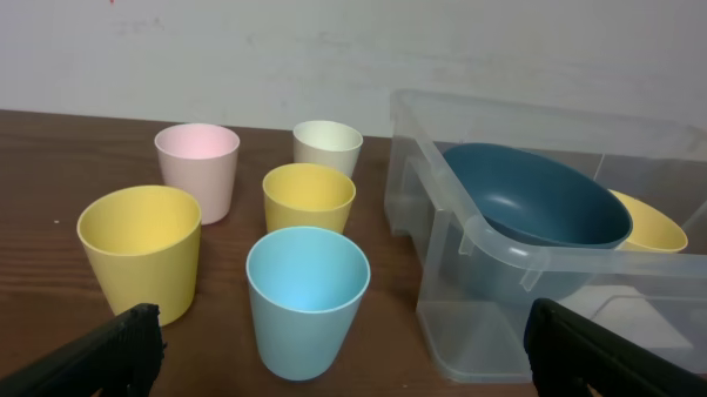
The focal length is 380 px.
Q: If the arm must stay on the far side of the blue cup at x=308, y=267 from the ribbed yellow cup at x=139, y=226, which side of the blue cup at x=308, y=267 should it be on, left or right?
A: right
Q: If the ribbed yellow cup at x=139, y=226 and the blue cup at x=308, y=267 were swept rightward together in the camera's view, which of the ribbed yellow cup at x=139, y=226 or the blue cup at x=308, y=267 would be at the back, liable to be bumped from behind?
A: the ribbed yellow cup
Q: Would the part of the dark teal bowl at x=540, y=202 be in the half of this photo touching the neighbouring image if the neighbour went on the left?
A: no
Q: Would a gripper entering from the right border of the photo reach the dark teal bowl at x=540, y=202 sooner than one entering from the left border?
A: yes
